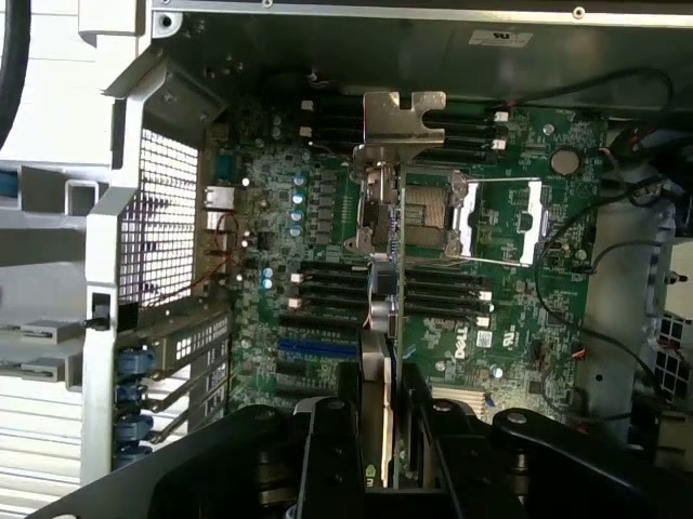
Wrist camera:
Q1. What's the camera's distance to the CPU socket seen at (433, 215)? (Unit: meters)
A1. 0.337

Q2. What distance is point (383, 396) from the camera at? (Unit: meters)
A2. 0.139

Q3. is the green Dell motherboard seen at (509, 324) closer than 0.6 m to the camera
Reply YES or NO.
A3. YES

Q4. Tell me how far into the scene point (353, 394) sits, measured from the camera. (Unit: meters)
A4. 0.127

